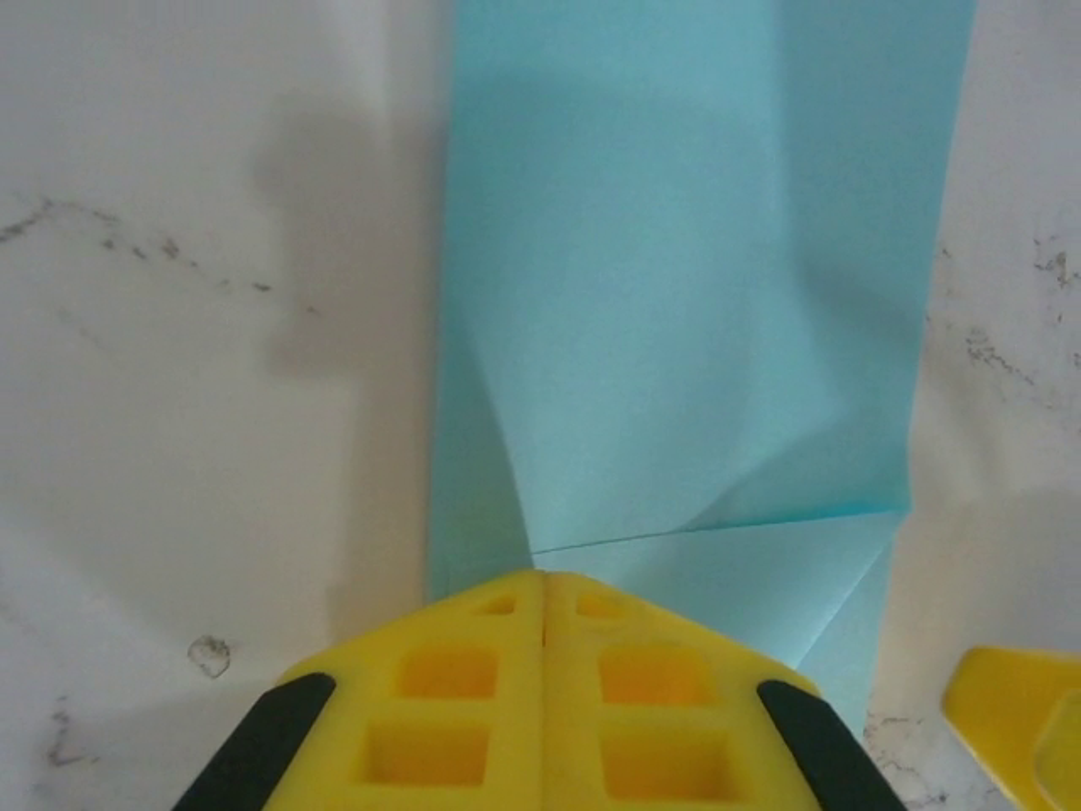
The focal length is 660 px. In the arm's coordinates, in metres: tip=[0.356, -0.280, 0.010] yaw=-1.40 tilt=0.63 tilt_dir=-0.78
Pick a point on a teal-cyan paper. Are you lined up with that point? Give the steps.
Teal-cyan paper: at (696, 185)
Going straight down, the gripper lands at: (545, 608)
Error right in the picture: about 0.024 m
Error up in the picture: about 0.060 m
Picture right, in the arm's axes = (cos(yaw), sin(yaw)) = (cos(-1.40), sin(-1.40)) = (0.170, -0.985)
Picture up, in the arm's axes = (-sin(yaw), cos(yaw)) = (0.985, 0.170)
Move = error right * picture right + error up * picture up = 0.024 * (0.170, -0.985) + 0.060 * (0.985, 0.170) = (0.063, -0.013) m
Target = tip + move = (0.356, -0.280) + (0.063, -0.013) = (0.419, -0.293) m
Length of the move = sqrt(0.063^2 + (-0.013)^2) = 0.064 m
Lined up (within 0.02 m)? 0.064 >= 0.02, so no
